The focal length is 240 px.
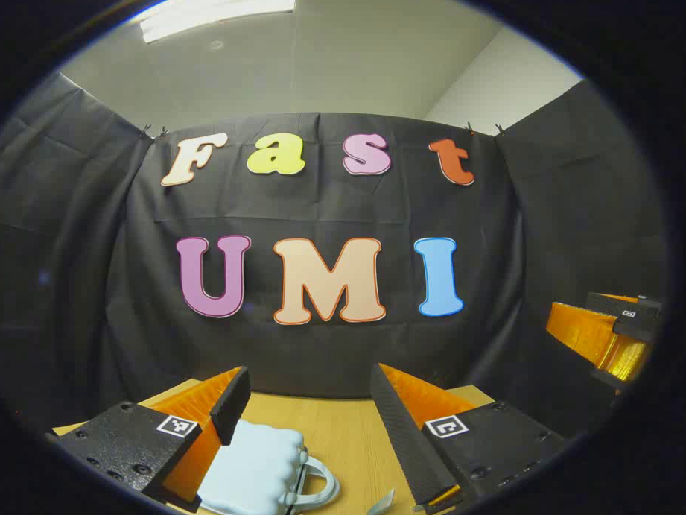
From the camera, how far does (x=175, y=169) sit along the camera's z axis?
68.0 cm

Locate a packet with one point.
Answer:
(380, 504)

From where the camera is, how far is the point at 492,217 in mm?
771

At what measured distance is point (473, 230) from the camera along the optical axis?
2.480 ft

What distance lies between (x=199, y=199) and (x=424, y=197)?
754mm

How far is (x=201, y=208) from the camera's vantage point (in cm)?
67.4

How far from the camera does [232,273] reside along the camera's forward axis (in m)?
0.654

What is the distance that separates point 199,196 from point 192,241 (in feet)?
0.601

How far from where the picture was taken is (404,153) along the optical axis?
75.2 centimetres

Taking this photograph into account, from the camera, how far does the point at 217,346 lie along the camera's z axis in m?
0.633

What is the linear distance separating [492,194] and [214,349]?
119.6 centimetres

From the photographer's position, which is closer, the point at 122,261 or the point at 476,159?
the point at 122,261

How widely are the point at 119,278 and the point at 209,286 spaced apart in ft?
1.459

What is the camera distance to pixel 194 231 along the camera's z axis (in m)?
0.665

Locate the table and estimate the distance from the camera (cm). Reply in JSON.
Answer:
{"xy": [343, 440], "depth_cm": 44.5}

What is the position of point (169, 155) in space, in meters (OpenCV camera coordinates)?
(-0.684, -0.489, 0.694)

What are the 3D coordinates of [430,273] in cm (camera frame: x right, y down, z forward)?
(27.6, 5.6, 71.4)
